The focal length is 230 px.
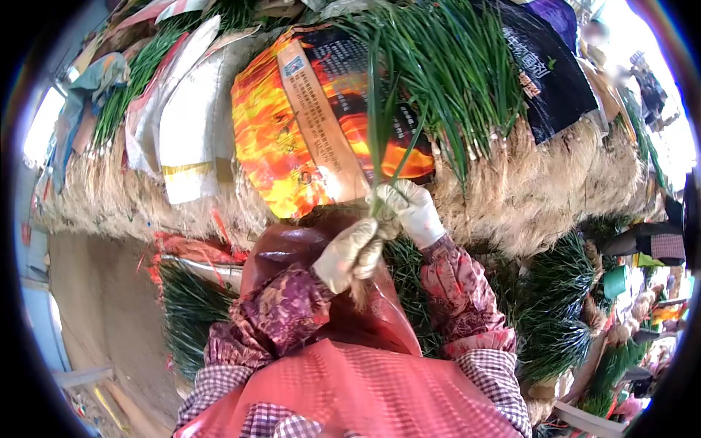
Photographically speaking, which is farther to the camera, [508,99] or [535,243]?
[535,243]

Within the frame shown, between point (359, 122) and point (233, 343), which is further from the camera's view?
point (359, 122)

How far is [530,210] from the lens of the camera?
56.3 centimetres

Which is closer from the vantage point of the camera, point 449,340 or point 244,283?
point 449,340

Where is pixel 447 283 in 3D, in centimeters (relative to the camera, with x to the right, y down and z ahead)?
(13.1, 9.5, 30.0)

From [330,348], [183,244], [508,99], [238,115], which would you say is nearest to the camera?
[330,348]

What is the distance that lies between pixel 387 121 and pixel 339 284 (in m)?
0.270

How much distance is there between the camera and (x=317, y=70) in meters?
0.363

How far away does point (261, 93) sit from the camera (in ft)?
1.296

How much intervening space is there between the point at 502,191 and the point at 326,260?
0.348 m

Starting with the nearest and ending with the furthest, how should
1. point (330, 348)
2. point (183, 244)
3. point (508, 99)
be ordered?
1. point (330, 348)
2. point (508, 99)
3. point (183, 244)

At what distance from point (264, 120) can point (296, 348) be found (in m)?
0.431

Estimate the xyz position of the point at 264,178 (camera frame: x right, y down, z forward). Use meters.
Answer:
(-0.184, -0.078, 0.408)

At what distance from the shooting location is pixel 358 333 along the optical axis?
36.8 cm

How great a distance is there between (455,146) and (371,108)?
160mm

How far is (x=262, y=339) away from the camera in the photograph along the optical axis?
0.275m

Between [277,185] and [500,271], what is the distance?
37.68 inches

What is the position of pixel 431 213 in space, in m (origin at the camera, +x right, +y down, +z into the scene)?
(0.109, -0.006, 0.320)

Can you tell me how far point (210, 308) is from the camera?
0.665 metres

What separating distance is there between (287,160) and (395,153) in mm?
195

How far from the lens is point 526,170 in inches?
14.46

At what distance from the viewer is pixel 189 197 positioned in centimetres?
38.9

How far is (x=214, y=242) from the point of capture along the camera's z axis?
2.441ft
